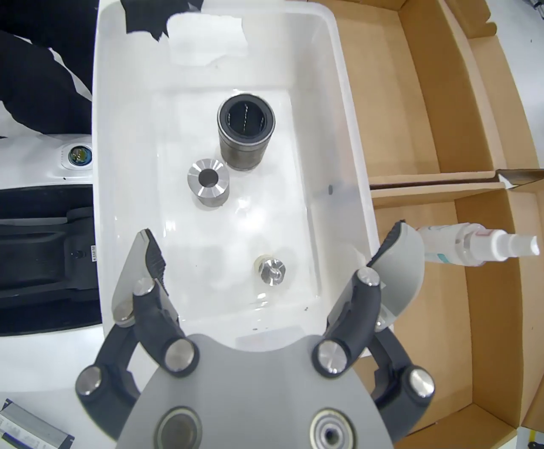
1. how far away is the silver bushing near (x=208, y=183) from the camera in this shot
Around 8in
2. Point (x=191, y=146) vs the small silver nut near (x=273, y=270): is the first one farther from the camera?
Yes
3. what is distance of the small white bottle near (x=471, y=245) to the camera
Around 6in
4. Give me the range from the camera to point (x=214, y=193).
Around 7in
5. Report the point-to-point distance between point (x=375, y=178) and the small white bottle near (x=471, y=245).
Around 4in
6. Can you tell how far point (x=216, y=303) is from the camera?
Around 9in
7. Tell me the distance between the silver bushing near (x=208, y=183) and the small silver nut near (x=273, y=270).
Around 4in
